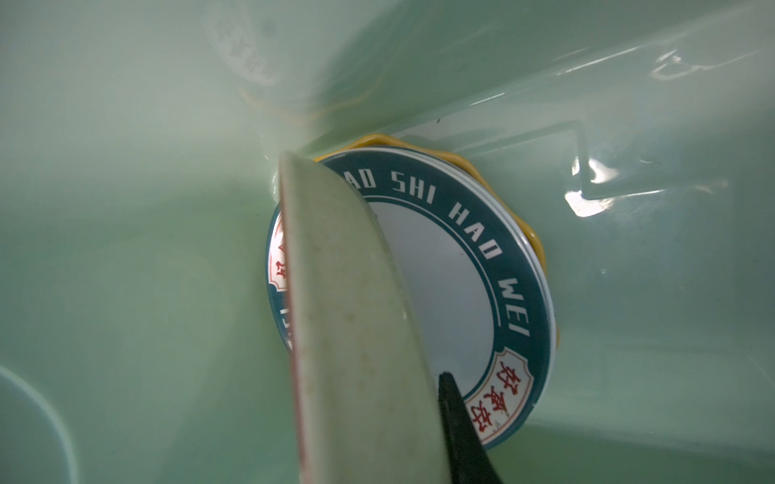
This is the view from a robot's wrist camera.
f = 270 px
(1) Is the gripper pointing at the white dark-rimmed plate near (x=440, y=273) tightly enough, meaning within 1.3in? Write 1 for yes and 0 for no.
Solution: 1
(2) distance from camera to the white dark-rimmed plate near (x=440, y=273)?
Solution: About 5.4in.
